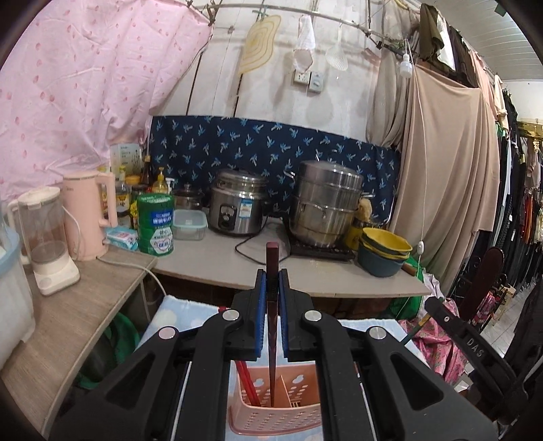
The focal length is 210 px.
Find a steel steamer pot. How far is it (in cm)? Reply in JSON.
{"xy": [326, 192], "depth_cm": 73.4}
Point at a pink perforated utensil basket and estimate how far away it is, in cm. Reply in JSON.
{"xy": [300, 391], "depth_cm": 24.5}
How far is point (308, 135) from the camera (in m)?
1.01
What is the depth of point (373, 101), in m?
1.05
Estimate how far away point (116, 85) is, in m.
0.56
